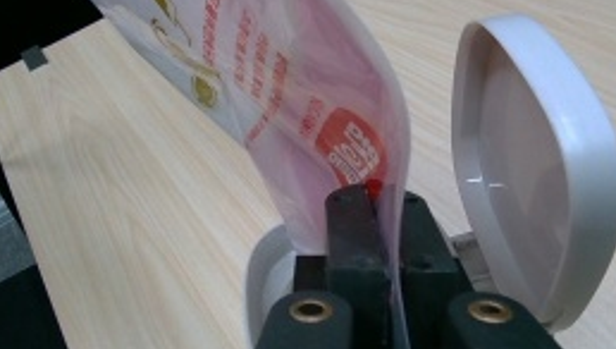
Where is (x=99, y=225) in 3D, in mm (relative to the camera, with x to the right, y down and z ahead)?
(-148, 37, 371)

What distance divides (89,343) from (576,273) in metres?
0.283

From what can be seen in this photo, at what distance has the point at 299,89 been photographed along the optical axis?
137 millimetres

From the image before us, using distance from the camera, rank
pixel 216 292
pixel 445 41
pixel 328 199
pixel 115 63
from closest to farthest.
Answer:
pixel 328 199, pixel 216 292, pixel 445 41, pixel 115 63

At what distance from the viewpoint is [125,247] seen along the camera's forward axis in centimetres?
35.1

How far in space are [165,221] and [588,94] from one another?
30.1cm

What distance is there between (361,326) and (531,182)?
0.301 ft

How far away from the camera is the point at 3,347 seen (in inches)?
15.85

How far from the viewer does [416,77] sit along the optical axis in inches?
15.79

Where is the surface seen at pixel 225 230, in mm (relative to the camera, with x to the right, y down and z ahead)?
(-54, 37, 341)

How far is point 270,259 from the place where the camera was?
0.199 meters

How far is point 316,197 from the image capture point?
0.532 feet

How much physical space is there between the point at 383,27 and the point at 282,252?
31.0 centimetres

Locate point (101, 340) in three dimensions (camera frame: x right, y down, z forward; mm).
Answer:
(-121, 98, 305)

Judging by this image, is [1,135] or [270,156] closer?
[270,156]

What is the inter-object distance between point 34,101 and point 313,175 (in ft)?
1.434

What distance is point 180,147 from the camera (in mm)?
409

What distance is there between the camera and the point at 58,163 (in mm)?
430

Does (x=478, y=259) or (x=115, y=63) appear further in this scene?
(x=115, y=63)

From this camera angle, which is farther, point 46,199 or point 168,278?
point 46,199

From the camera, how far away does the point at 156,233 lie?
354 mm

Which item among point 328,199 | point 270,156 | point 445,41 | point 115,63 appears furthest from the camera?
point 115,63

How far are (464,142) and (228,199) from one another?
8.44 inches
